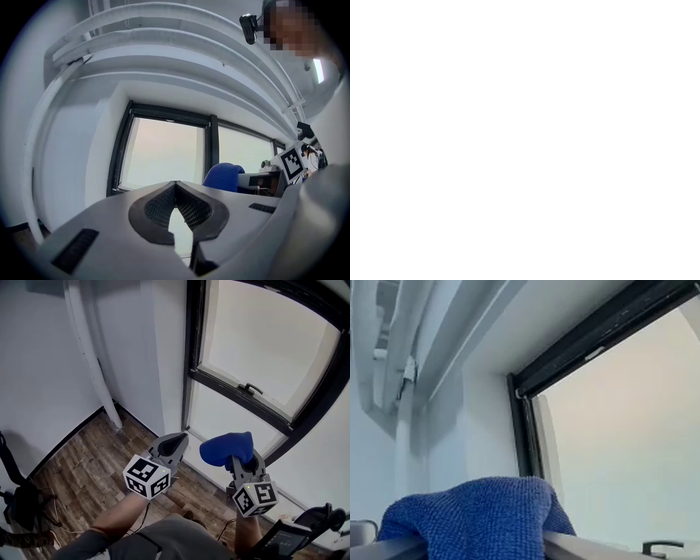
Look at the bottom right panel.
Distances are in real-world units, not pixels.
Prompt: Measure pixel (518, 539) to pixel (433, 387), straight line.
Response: about 1.497 metres

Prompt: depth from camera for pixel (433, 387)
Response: about 1.362 metres

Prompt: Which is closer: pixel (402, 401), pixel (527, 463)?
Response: pixel (527, 463)

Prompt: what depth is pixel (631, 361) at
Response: about 0.653 metres

